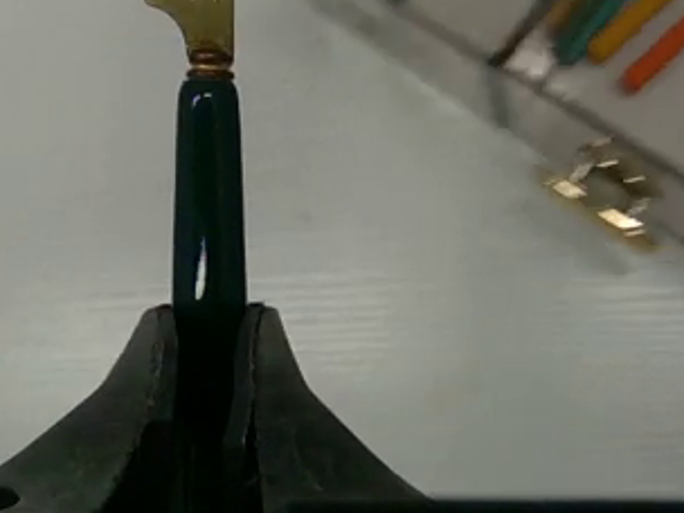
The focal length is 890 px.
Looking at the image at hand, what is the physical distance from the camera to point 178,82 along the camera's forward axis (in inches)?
12.56

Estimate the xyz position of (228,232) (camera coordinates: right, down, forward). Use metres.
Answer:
(-0.018, -0.004, 0.135)

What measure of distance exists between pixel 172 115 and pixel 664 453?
19.5 centimetres

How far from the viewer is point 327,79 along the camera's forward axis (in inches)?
12.08

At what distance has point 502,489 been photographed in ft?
0.916

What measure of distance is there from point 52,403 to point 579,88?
21.0cm

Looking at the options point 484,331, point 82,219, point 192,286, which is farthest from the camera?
point 82,219

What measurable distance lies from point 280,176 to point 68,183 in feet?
0.270

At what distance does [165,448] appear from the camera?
90 mm

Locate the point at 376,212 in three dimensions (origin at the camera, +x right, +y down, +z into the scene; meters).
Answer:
(0.011, -0.015, 0.298)

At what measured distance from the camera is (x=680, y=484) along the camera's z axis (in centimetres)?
26.9

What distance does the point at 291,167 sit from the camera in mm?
306

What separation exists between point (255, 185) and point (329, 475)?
232 millimetres

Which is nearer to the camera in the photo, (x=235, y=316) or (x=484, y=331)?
(x=235, y=316)

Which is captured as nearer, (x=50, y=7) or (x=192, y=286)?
(x=192, y=286)

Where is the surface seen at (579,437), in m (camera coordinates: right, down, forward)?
(0.070, 0.054, 0.276)

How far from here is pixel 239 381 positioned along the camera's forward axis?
11.1 centimetres

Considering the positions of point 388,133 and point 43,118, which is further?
point 43,118

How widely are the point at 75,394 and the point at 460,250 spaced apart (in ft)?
0.472

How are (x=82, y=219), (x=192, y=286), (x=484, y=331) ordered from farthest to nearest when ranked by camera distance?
(x=82, y=219) > (x=484, y=331) > (x=192, y=286)

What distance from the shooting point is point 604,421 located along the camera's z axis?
0.275 metres

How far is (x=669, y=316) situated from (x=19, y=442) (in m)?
0.223

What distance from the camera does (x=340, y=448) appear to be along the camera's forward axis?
90 millimetres
